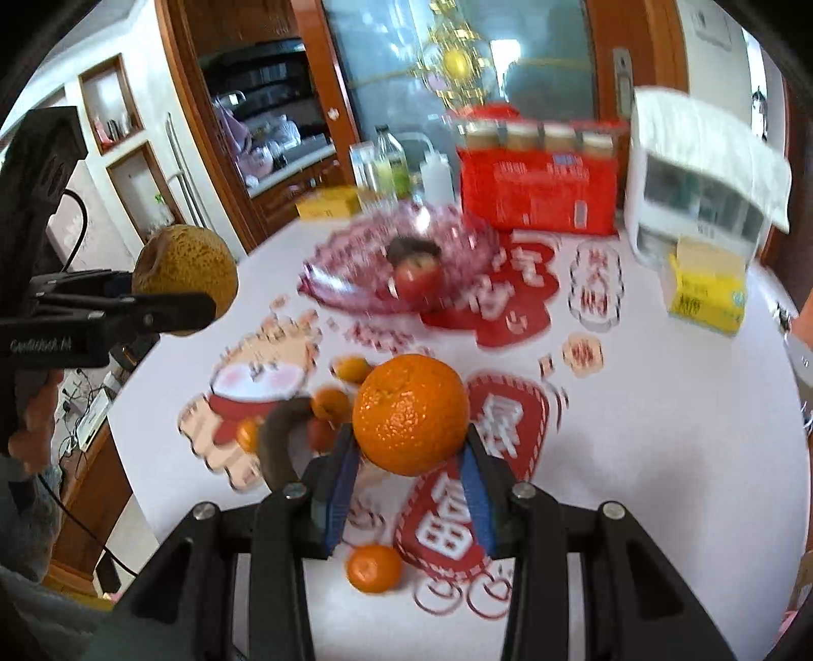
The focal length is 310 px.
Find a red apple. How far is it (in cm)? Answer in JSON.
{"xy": [419, 276], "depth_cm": 36.3}
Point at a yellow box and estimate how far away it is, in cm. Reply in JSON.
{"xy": [340, 200], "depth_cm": 66.0}
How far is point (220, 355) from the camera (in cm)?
43.9
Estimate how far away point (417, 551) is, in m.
0.219
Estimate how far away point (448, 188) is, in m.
0.588
